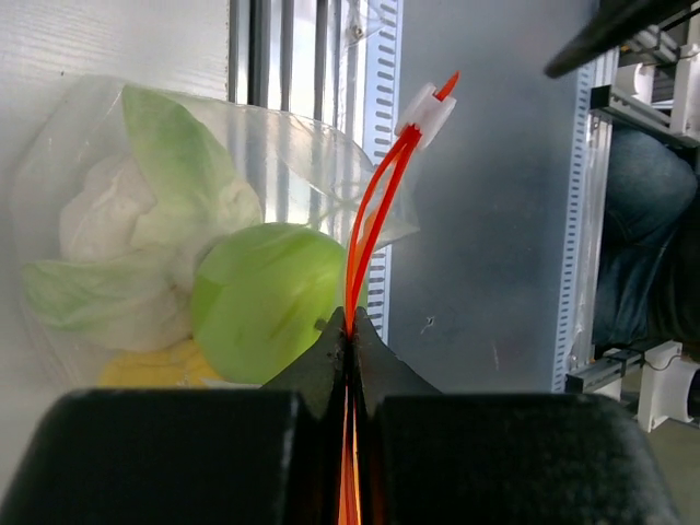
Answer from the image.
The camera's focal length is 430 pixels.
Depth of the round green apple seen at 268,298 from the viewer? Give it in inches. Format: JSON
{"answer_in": 7.7}
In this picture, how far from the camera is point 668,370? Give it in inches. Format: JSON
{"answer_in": 30.8}
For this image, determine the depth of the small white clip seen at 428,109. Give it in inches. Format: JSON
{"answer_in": 4.5}
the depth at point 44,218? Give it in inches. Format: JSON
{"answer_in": 9.3}
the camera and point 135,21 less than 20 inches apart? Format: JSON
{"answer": true}
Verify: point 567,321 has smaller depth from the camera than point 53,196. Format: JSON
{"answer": false}
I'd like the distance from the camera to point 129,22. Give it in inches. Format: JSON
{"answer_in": 9.9}
